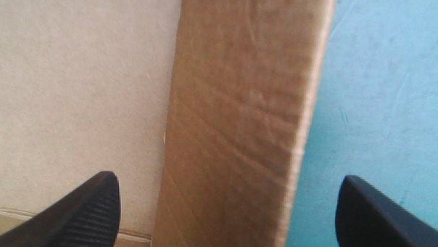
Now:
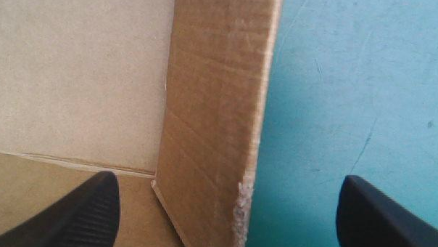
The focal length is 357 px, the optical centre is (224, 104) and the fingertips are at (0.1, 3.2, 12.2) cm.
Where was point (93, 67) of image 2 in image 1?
[75, 110]
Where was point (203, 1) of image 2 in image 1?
[208, 49]
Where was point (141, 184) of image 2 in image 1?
out of view
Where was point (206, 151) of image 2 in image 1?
out of view
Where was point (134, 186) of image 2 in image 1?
out of view
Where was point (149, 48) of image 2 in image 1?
[141, 88]
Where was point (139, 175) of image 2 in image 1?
[127, 237]
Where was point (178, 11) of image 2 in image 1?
[179, 53]
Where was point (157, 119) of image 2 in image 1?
[151, 173]
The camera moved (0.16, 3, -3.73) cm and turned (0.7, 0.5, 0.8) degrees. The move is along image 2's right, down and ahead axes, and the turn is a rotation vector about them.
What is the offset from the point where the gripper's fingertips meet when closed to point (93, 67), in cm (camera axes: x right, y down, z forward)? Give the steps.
Match in image 1: (75, 110)
Lens distortion: small
Corrected for the turn = (75, 110) rotated by (-0.7, -0.5, -0.8) degrees = (71, 117)
Parallax in y = 117 - 67 = 50 px
Pixels from centre = 117 - 104 = 13 px
Depth = (focal length * move down - pixels from centre * move ahead) / parallax = (357 * 3 - 13 * (-3.73)) / 50 = (1071 - (-48.49)) / 50 = 1119.49 / 50 = 22.4 cm
Right of the camera = (x - centre x) * depth / focal length = (93 - 224) * 22.4 / 357 = -8.2 cm
Down from the camera = (y - centre y) * depth / focal length = (67 - 104) * 22.4 / 357 = -2.3 cm
From the fingertips = (right, down, depth) - fingertips = (-8.2, -2.3, 22.4) - (0.1, 3.2, 12.2) = (-8.3, -5.5, 10.2) cm
Would the fingertips close on that exact spot? no
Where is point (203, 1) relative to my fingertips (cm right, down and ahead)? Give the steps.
Match in image 1: (208, 49)
Lens distortion: small
Corrected for the turn = (208, 49) rotated by (-0.7, -0.5, -0.8) degrees = (204, 54)
Parallax in y = 54 - 1 = 53 px
Pixels from centre = 54 - 104 = -50 px
Depth = (focal length * move down - pixels from centre * move ahead) / parallax = (357 * 3 - (-50) * (-3.73)) / 53 = (1071 - 186.5) / 53 = 884.5 / 53 = 16.7 cm
Right of the camera = (x - centre x) * depth / focal length = (203 - 224) * 16.7 / 357 = -1.0 cm
Down from the camera = (y - centre y) * depth / focal length = (1 - 104) * 16.7 / 357 = -4.8 cm
From the fingertips = (right, down, depth) - fingertips = (-1.0, -4.8, 16.7) - (0.1, 3.2, 12.2) = (-1.1, -8.0, 4.5) cm
Would the fingertips close on that exact spot? no
